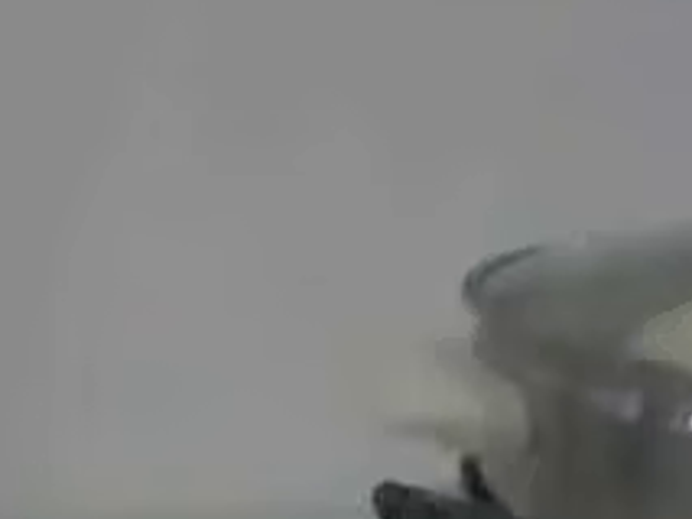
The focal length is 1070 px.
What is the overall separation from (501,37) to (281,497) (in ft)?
1.095

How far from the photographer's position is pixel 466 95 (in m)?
0.703

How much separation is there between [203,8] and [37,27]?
0.357 feet

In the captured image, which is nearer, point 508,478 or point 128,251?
point 508,478

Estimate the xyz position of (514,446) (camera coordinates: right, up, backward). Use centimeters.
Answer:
(5.3, -6.1, -37.2)

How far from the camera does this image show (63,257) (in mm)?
696

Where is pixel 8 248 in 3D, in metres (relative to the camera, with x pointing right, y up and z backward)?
(-0.227, 0.007, -0.692)

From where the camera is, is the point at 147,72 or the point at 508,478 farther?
the point at 147,72

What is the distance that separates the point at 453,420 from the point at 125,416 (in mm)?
394

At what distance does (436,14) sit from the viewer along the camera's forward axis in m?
0.693

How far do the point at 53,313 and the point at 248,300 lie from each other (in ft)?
0.432

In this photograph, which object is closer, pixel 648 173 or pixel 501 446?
pixel 501 446

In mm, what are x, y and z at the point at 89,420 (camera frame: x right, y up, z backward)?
(-176, -110, -715)

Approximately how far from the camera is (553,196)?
718 millimetres

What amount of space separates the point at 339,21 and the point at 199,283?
192 mm

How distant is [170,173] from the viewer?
694mm

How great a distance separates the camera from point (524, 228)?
0.719 meters

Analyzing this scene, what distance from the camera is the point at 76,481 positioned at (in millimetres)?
720

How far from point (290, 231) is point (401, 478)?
7.17 inches

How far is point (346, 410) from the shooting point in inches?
28.70

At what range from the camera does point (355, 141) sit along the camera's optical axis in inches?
27.63
